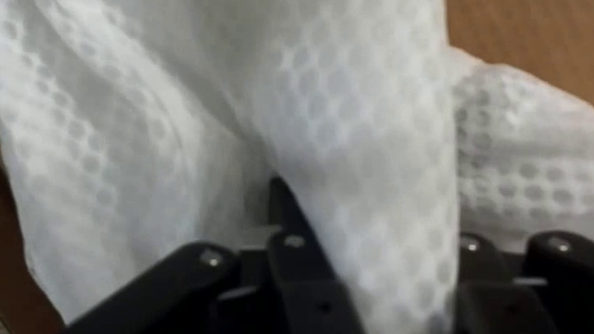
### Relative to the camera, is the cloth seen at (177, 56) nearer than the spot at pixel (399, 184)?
no

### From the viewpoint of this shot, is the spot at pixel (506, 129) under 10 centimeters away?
no

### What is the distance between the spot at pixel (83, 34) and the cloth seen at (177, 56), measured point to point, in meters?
about 0.026 meters

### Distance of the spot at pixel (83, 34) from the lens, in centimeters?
about 15.4 centimeters

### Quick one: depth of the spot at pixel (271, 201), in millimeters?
about 155 millimeters

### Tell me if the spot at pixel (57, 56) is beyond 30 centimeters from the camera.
no

